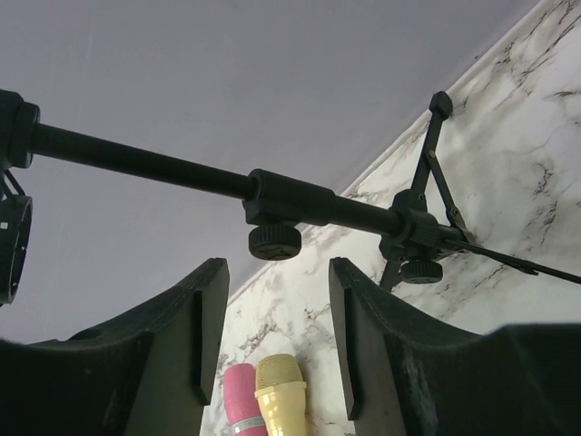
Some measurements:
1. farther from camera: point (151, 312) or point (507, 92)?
Point (507, 92), I'd say.
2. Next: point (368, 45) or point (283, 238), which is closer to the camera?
Pretty sure it's point (283, 238).
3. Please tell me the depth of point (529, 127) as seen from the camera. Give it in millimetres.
Estimated at 212 mm.
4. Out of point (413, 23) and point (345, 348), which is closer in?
The closer one is point (345, 348).
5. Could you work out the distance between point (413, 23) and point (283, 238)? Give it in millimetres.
Approximately 182 mm.
